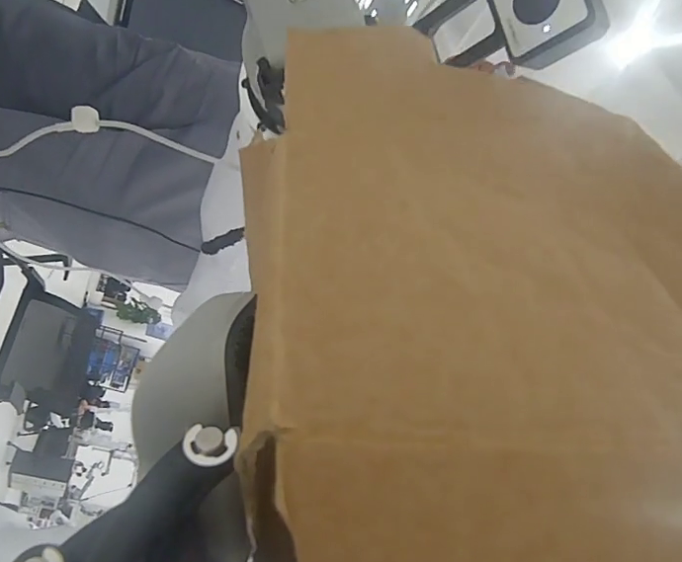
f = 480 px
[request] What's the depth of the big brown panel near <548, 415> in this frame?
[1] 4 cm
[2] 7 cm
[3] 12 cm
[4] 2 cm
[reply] 2
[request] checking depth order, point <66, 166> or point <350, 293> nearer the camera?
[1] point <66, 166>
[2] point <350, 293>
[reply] 2
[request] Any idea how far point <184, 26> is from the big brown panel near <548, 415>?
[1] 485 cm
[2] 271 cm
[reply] 1
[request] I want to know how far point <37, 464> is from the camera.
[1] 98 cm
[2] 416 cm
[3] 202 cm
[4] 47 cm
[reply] 2
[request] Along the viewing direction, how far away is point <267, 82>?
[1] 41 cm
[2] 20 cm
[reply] 2
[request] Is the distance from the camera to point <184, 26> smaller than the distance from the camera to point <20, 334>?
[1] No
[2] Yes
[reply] 1
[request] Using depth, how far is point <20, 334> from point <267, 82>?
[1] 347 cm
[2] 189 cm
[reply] 2
